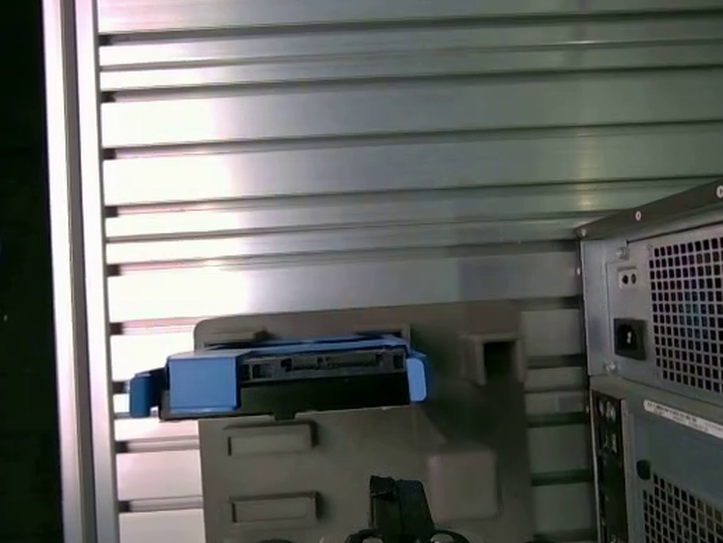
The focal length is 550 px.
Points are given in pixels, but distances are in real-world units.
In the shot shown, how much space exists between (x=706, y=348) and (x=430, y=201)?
0.188 m

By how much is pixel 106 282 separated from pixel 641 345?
344mm

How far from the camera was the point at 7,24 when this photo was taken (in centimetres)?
121.6

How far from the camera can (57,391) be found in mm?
368

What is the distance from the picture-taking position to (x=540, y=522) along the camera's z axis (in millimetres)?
367

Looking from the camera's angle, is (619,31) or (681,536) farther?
(619,31)

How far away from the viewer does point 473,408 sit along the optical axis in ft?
1.207

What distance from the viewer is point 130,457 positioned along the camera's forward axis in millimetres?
367

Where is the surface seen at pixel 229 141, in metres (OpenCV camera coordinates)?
(-0.091, -0.089, 0.381)

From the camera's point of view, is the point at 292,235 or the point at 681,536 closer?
the point at 681,536

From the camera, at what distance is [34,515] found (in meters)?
1.161

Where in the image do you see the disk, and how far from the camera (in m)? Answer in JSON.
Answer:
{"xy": [286, 377], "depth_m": 0.219}

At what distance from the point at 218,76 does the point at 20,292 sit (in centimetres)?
104.6

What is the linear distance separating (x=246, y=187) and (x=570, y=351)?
24.8cm

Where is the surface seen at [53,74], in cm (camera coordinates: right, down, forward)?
(-21.1, -13.5, 38.0)

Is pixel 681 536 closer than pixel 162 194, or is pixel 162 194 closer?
pixel 681 536

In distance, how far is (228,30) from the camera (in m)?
0.386

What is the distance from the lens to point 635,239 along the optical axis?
0.328m
